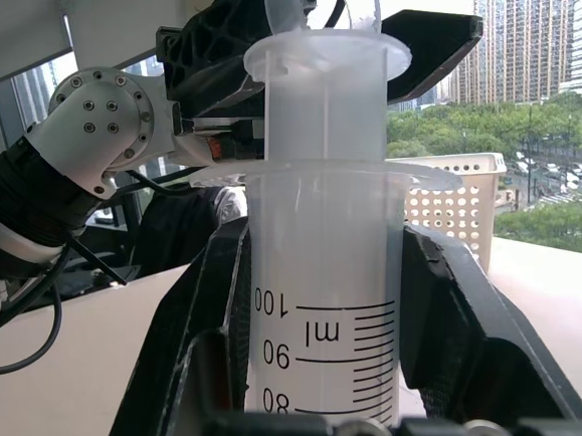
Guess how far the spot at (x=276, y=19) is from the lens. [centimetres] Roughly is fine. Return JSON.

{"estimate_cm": 9}

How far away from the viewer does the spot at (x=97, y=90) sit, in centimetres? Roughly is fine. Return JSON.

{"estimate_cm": 21}

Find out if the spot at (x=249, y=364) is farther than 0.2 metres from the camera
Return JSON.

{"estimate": false}

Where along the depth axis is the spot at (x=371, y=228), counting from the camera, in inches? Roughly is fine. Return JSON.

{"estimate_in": 3}

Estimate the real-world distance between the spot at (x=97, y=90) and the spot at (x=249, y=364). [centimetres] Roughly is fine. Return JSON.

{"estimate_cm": 19}

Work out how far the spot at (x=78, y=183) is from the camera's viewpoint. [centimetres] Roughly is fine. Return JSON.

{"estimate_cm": 22}

